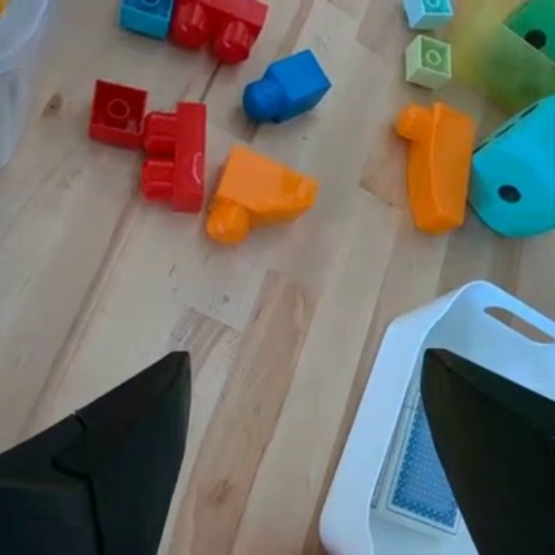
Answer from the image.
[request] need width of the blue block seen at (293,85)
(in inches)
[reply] 1.5 in
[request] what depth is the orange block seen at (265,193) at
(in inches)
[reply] 12.7 in
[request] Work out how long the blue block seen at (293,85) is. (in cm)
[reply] 6.2 cm
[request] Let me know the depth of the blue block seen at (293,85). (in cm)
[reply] 34.7 cm
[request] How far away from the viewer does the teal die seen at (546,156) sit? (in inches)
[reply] 13.8 in
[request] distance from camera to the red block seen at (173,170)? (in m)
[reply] 0.310 m
